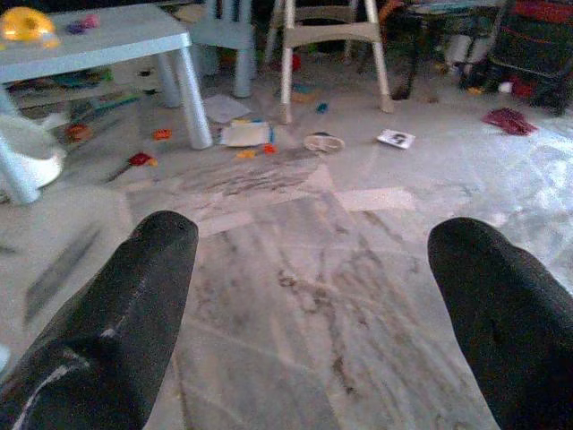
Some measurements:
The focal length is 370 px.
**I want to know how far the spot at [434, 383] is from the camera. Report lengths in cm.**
82.2

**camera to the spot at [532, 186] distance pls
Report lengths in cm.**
136.9

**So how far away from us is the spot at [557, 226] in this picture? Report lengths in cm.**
121.7

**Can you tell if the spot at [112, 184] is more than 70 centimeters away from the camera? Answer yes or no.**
yes

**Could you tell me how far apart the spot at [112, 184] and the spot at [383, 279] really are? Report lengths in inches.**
38.3

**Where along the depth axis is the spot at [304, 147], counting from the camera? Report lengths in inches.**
59.2

